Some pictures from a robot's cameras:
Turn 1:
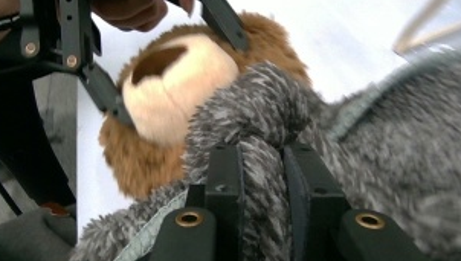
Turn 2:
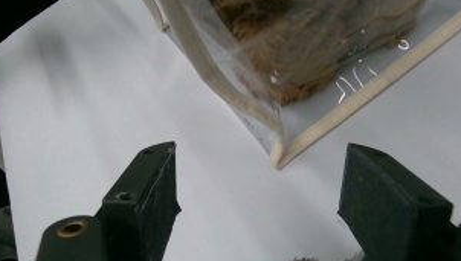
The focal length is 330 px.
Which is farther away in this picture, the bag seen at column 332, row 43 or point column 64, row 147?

Point column 64, row 147.

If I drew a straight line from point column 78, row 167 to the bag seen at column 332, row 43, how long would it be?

243mm.

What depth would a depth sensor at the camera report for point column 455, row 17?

244mm.

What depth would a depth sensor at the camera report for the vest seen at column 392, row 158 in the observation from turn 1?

105mm.

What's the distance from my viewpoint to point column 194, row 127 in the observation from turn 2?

281mm.

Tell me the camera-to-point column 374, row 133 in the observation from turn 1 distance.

116mm.

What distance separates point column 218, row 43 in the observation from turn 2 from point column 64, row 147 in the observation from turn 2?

228mm.

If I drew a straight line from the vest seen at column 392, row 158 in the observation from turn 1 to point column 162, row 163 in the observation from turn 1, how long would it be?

103mm.

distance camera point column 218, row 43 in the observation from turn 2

183mm.

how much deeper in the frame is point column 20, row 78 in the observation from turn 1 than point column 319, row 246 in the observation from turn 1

287mm.

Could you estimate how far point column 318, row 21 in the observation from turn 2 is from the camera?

204mm.

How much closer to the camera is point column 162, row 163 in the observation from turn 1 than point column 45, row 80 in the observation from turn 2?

264mm.

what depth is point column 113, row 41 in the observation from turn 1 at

411mm.

